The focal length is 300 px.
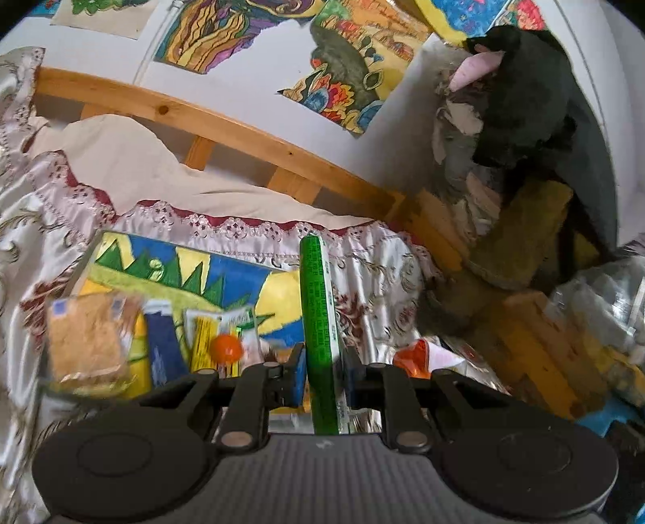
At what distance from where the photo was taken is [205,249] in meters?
0.46

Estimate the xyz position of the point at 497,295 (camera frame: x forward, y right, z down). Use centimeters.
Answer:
(43.9, 28.6, 2.5)

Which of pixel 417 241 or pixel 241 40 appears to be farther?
pixel 417 241

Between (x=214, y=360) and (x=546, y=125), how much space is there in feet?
1.93

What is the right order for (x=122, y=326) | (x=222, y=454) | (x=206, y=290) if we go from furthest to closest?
(x=206, y=290), (x=122, y=326), (x=222, y=454)

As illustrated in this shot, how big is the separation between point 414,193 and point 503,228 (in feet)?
1.48

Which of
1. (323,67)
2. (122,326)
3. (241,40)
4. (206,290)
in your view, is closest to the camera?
(122,326)

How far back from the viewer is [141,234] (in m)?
0.39

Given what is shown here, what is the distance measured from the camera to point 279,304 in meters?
0.46

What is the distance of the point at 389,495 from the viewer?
0.140ft

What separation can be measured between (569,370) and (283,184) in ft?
2.28

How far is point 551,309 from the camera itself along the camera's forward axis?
33.4cm

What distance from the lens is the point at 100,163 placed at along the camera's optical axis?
36.7 cm

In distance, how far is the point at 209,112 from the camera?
19.15 inches

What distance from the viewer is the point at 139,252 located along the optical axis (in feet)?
1.21

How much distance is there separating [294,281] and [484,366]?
1.156 feet

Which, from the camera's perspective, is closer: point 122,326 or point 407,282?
point 122,326

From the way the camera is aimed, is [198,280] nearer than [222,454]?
No

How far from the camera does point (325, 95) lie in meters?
0.59

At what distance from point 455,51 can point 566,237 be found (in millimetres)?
531

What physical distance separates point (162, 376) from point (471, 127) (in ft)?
2.20

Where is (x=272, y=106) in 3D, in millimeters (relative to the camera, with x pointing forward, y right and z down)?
(575, -117, -384)

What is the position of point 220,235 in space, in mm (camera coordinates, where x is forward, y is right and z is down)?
(495, -182, -78)
